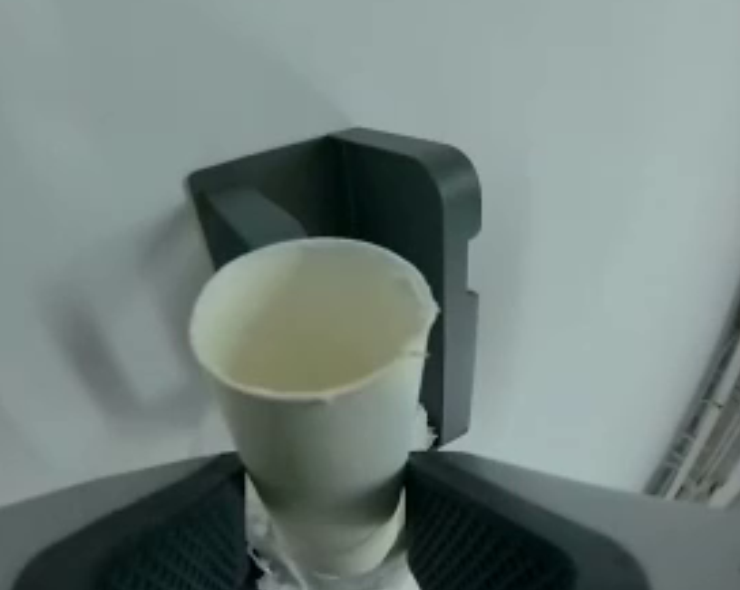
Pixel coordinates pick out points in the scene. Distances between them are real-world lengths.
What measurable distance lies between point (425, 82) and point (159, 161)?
169 millimetres

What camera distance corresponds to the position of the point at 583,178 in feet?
1.23

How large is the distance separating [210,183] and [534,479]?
0.619ft

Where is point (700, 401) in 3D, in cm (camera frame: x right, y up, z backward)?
(158.5, -52.7, -169.8)

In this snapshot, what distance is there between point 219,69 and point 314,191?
0.08 meters

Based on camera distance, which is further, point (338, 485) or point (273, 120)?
point (273, 120)

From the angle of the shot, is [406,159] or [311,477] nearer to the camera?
[311,477]

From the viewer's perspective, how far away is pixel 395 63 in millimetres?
226

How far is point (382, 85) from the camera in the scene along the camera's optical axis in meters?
0.23

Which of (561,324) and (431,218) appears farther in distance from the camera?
(561,324)

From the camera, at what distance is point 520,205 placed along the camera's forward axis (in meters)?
0.34

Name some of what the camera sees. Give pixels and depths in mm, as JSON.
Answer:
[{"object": "old cardboard core", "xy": [314, 373], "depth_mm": 95}]

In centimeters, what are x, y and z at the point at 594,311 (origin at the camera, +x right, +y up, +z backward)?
(29.2, -2.4, -50.8)

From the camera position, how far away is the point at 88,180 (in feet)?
0.55

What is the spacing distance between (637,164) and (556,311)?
20.1 cm

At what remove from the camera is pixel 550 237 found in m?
0.38

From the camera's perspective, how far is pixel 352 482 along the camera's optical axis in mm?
84

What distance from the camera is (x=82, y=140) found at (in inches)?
6.19
